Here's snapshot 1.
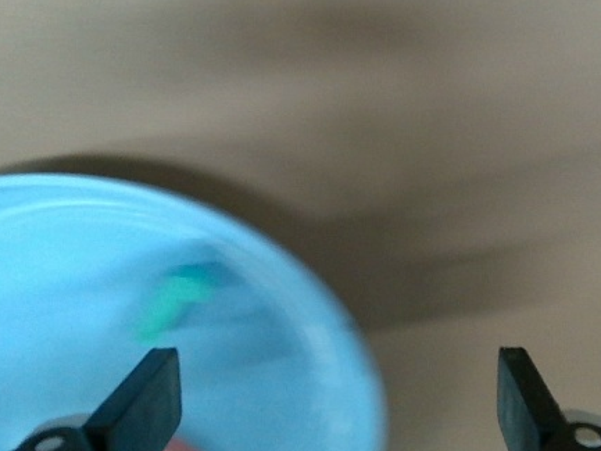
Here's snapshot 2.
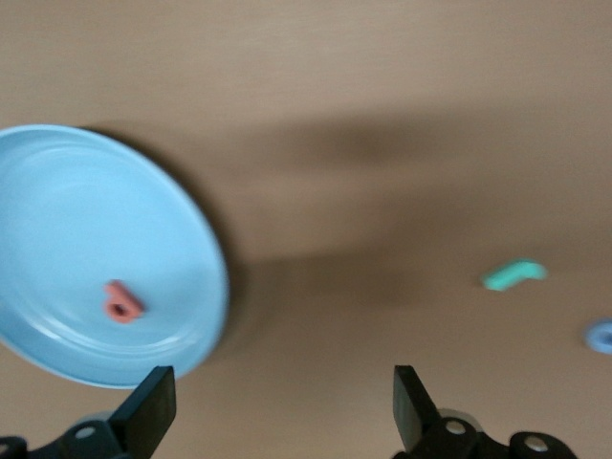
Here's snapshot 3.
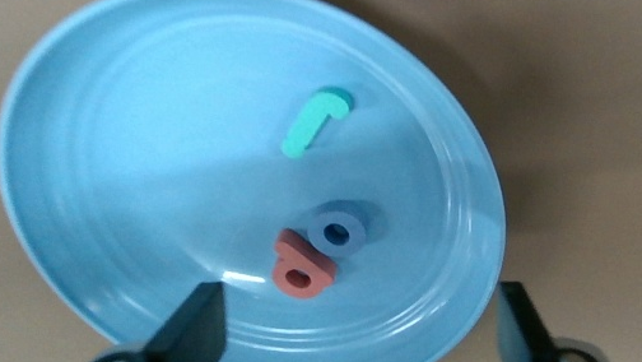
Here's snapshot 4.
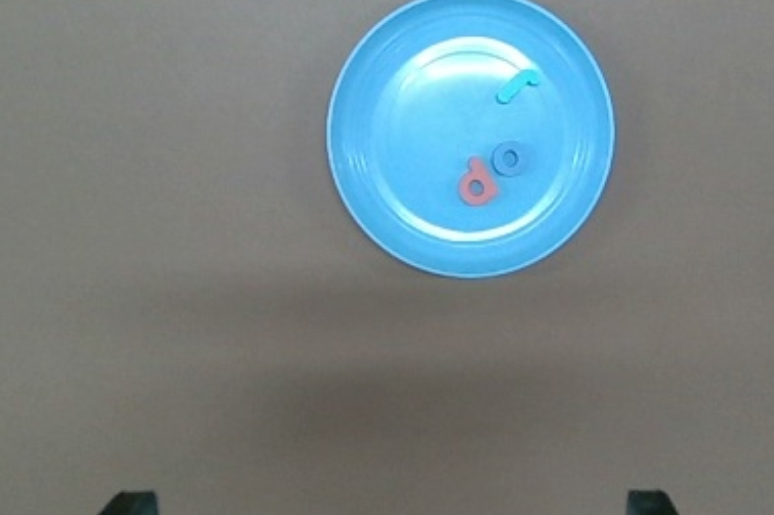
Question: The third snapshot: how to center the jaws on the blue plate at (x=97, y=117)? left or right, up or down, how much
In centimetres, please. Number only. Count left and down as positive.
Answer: [10.7, -5.6]

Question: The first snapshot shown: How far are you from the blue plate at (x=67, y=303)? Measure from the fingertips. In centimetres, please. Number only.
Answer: 10.2

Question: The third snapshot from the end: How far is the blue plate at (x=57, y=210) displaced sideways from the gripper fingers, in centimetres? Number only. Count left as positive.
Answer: 16.4

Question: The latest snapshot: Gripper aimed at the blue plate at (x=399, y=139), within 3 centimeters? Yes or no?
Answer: No

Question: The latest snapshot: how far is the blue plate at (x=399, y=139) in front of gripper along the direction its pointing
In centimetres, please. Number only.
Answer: 40.5

